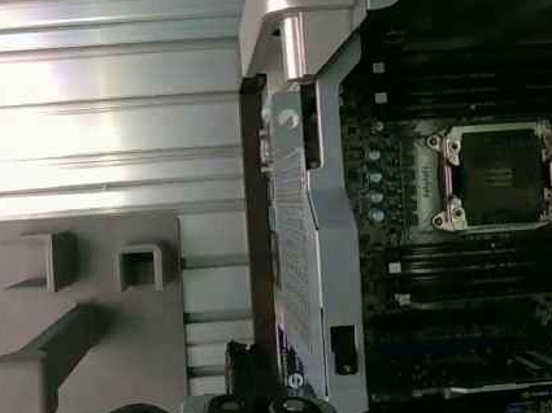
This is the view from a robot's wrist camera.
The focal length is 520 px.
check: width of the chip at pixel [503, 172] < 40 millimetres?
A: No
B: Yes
A
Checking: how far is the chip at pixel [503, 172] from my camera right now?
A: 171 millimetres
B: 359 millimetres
B
